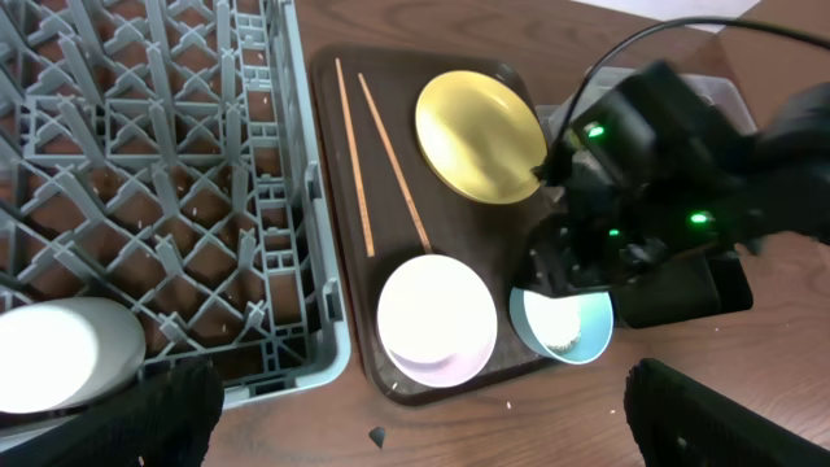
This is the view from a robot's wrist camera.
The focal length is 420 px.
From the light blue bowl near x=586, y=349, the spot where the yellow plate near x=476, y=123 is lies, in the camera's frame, 11.0 centimetres left, 26.9 centimetres up and 8.0 centimetres forward.
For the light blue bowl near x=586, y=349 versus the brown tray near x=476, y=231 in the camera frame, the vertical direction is down.
